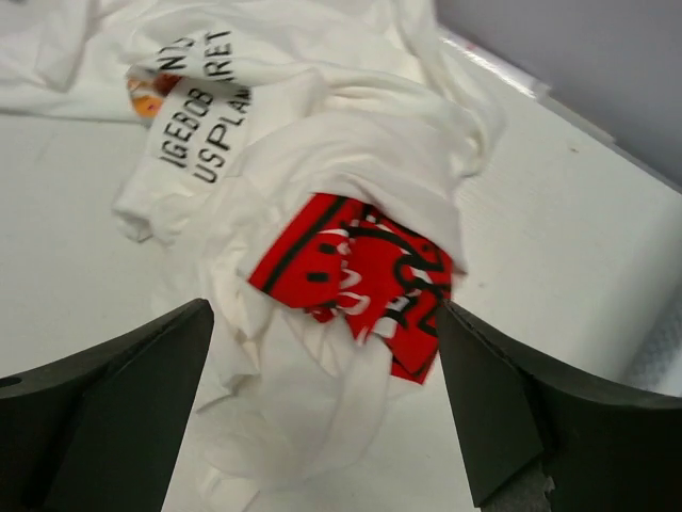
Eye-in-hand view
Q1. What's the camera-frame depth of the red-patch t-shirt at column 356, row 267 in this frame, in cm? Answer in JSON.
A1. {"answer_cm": 27.7}

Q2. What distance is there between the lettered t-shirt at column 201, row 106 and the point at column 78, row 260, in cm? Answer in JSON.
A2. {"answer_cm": 17.4}

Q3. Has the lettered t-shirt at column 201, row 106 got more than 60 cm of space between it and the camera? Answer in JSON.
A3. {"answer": false}

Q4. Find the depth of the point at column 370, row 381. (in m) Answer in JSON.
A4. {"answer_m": 0.337}

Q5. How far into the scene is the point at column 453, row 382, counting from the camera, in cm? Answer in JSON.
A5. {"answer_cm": 12.7}

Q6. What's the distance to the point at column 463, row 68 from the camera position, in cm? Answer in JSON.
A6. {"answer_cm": 38.1}

